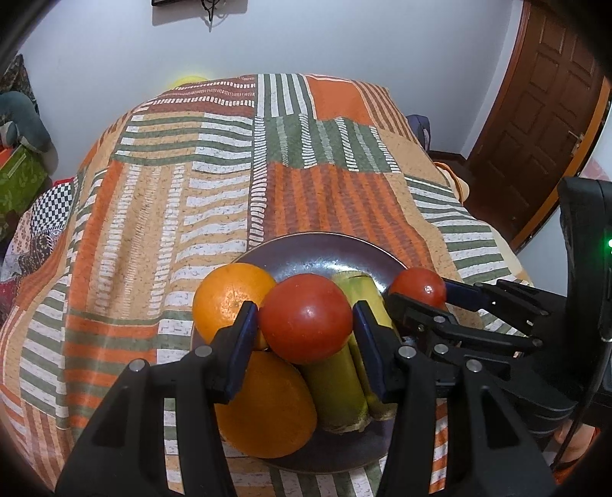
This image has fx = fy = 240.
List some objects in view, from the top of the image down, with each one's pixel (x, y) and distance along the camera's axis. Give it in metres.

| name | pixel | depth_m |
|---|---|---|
| dark blue bag | [419, 124] | 1.091 |
| dark brown plate | [326, 254] | 0.200 |
| green banana | [356, 286] | 0.165 |
| orange fruit | [218, 299] | 0.132 |
| orange fruit | [273, 414] | 0.091 |

